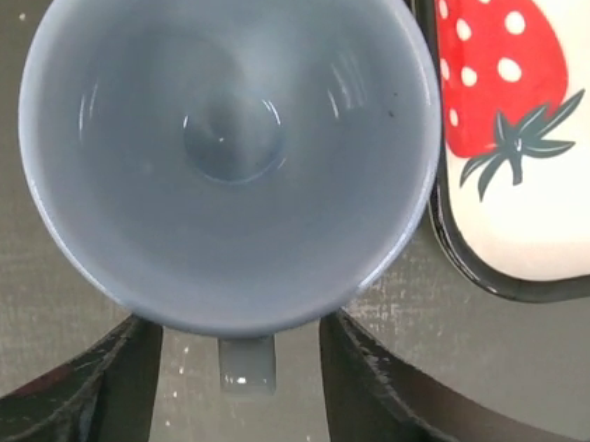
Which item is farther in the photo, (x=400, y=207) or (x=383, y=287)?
(x=383, y=287)

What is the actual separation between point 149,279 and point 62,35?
0.05 m

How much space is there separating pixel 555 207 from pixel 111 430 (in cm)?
19.0

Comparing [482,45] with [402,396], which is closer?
[402,396]

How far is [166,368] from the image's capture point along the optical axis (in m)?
0.22

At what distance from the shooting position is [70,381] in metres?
0.09

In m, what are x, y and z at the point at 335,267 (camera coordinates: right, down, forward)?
(0.009, 0.010, 0.123)

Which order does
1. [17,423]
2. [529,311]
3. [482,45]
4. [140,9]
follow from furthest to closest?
1. [529,311]
2. [482,45]
3. [140,9]
4. [17,423]

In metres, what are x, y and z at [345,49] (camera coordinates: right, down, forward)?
(0.011, -0.038, 0.124)

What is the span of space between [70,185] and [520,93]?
0.554 ft

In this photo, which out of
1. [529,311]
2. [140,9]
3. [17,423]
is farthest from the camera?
[529,311]

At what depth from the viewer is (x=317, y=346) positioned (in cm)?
22.3

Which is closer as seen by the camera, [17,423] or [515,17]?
[17,423]

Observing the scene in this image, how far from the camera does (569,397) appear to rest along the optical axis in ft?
0.79

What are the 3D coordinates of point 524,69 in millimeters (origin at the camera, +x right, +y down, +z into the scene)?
(85, -56, 211)

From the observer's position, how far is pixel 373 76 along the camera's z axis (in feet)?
0.40

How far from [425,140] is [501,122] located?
0.359 ft

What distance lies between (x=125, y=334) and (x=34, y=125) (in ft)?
0.15

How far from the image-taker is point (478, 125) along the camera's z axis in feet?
0.69

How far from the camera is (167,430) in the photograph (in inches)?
8.69

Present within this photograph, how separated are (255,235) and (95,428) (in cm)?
6.9

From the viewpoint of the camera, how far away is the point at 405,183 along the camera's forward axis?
0.12 m

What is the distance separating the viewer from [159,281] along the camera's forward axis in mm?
121
